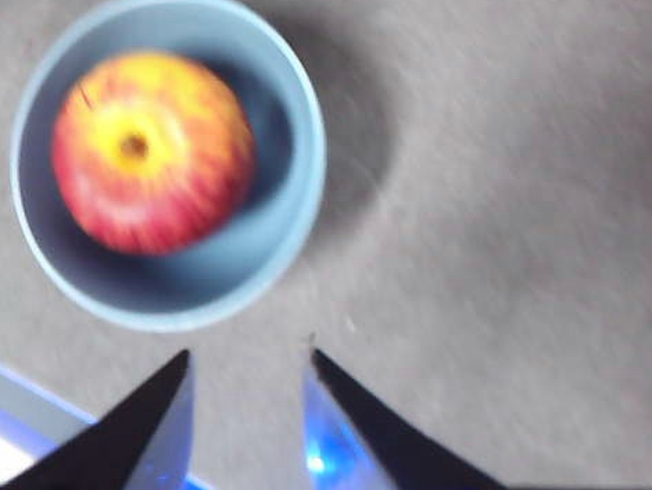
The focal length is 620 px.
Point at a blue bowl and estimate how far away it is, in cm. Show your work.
Position in the image: (182, 290)
Edge pixels: (11, 159), (325, 159)
Size in pixels = 325 - 11 = 314 px
Physical size: about 12.0 cm
Depth = focal length * physical size / size in pixels = 620 * 12.0 / 314 = 23.7 cm
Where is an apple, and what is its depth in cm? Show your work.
Position in the image: (151, 135)
Edge pixels: (120, 56), (184, 247)
Size in pixels = sqrt((184 - 120)^2 + (247 - 56)^2) = 201 px
Physical size: about 7.3 cm
Depth = focal length * physical size / size in pixels = 620 * 7.3 / 201 = 22.5 cm
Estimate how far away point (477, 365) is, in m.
0.25
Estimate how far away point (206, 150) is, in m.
0.22
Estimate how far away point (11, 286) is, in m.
0.30
